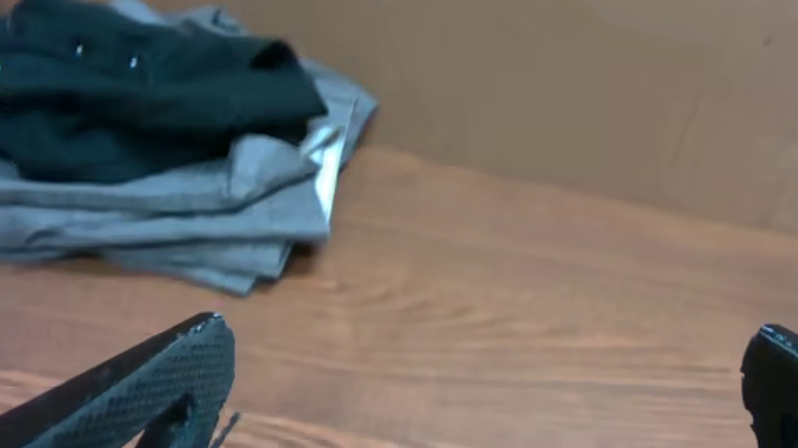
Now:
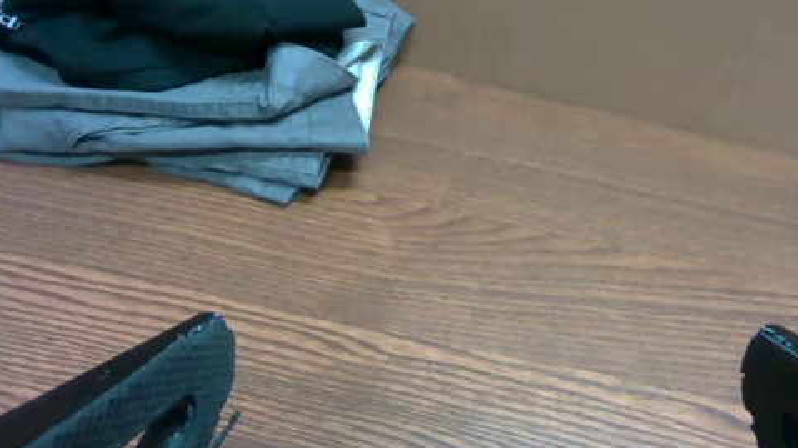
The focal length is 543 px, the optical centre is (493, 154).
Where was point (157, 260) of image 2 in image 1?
hidden
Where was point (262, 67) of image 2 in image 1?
[224, 157]
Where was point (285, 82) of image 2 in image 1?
[248, 173]
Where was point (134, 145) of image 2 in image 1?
[91, 240]
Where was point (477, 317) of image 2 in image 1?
[436, 407]
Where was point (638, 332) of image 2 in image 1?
[595, 415]
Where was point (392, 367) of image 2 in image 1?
out of view
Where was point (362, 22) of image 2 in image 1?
[325, 111]
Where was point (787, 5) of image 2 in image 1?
[724, 89]
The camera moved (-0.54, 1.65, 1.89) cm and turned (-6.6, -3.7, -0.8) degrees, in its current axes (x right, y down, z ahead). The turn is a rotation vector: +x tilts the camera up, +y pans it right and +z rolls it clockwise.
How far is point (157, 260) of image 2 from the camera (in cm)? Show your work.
Match in image 1: hidden, so can't triangulate
Estimated depth ≈ 30.5 cm
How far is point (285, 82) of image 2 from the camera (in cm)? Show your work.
Match in image 1: (248, 173)
Lens distortion: small
Without the rotation = (248, 173) rotated by (6.6, 3.7, 0.8) degrees = (289, 108)
Disparity in y = 108 - 82 = 26 px
Pixels from centre = 108 - 154 = -46 px
Depth = (focal length * move down - pixels from centre * move ahead) / disparity = (543 * 1.65 - (-46) * 1.89) / 26 = (895.95 - (-86.94)) / 26 = 982.89 / 26 = 37.8 cm
